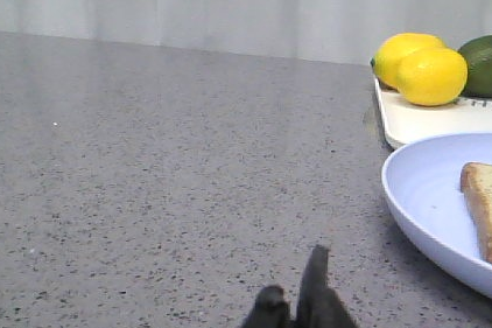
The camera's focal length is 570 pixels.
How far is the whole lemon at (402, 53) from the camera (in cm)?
60.6
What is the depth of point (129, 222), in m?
0.32
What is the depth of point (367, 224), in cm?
33.9
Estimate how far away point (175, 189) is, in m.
0.36
